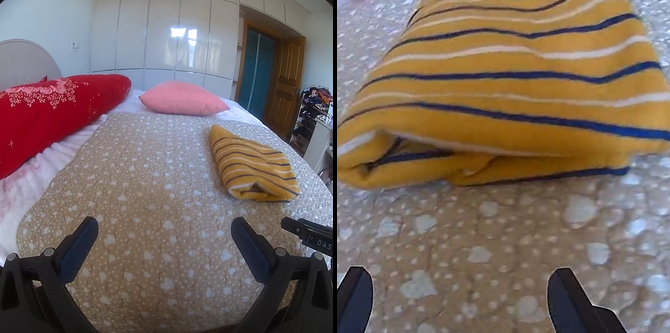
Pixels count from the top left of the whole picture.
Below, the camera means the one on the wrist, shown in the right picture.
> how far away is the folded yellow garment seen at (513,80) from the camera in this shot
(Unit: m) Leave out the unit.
0.205
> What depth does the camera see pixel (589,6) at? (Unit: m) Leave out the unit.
0.225
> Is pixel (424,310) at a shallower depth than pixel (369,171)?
yes
